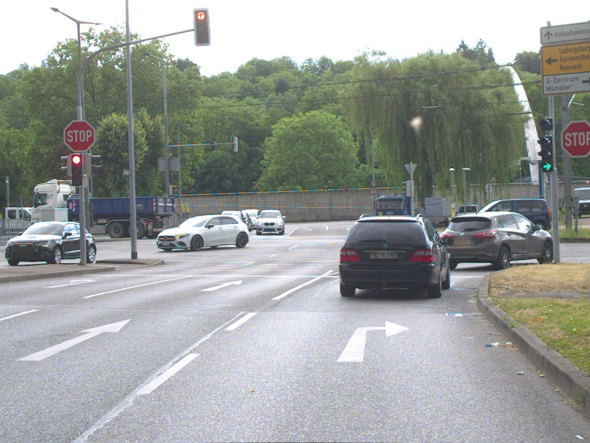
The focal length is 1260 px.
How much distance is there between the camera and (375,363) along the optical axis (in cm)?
1237

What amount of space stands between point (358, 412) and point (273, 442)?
1.30m

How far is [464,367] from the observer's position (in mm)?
11944

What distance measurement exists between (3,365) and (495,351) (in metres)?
5.08

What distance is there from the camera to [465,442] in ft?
26.9

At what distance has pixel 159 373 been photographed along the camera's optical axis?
38.0 feet

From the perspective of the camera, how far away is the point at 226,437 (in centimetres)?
834

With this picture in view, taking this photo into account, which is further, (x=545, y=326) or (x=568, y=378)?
(x=545, y=326)

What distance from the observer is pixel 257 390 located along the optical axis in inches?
414

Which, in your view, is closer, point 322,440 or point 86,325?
point 322,440

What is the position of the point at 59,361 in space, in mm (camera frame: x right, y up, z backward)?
(-2309, -1368, -12405)

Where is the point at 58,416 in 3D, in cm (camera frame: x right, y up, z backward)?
(-171, -140, -913)

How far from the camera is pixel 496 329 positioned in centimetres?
1598

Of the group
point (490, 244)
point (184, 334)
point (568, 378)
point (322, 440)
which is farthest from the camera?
point (490, 244)

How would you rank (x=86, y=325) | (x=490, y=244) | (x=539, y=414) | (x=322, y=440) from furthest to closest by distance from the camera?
(x=490, y=244) > (x=86, y=325) > (x=539, y=414) > (x=322, y=440)

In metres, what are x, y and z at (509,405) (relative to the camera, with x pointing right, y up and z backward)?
(1.65, -1.40, -9.73)

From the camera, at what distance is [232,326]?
16512 millimetres

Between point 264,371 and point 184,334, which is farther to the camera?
point 184,334

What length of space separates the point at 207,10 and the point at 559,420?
88.1 feet

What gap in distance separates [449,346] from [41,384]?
16.5ft

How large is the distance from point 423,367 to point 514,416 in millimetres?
2981

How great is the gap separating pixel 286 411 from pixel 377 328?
6.81 m

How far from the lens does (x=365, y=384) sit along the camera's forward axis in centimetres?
1074
